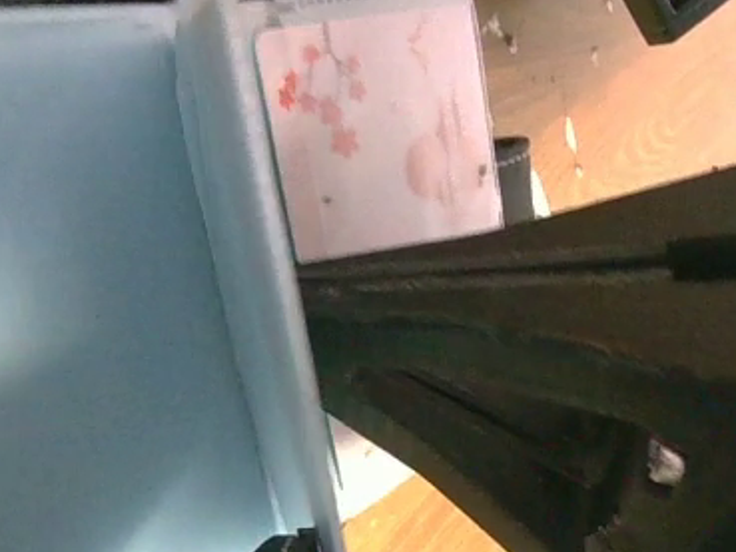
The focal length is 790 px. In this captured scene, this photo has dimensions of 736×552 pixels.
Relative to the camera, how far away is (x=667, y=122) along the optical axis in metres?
0.347

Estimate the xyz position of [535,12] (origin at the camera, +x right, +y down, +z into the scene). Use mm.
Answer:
(49, -77, 226)

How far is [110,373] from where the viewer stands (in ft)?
0.344

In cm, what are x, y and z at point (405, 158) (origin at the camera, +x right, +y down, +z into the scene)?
(0.7, -2.2, 14.7)

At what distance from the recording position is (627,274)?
10.7cm

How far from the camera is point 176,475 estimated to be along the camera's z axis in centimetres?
11.2

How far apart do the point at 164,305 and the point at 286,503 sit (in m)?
0.036

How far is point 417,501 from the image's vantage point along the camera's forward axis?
0.601 ft

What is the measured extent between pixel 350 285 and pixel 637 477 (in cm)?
4.9

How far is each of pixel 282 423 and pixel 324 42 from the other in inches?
2.43

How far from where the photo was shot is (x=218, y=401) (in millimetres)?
117

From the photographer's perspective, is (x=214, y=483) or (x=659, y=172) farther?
(x=659, y=172)

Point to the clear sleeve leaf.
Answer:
(238,212)

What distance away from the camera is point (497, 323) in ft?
0.328

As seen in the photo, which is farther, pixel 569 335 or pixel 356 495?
pixel 356 495

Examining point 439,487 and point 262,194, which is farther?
point 439,487

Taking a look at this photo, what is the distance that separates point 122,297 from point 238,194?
0.066 ft

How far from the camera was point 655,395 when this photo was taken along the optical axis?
89 mm
